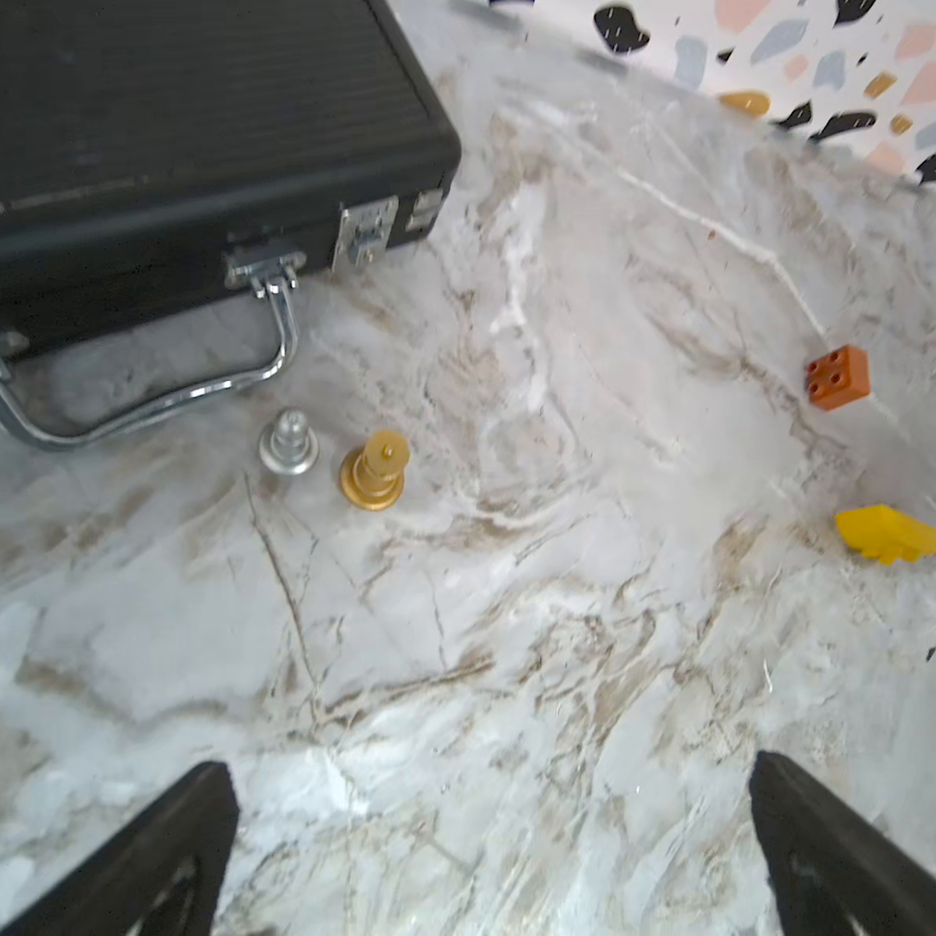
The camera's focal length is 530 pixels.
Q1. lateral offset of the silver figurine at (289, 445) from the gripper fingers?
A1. 8.5 cm to the left

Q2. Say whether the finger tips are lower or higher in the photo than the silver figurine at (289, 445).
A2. lower

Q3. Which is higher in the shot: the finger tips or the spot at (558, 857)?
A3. the finger tips

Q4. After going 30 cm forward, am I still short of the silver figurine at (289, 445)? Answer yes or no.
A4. no

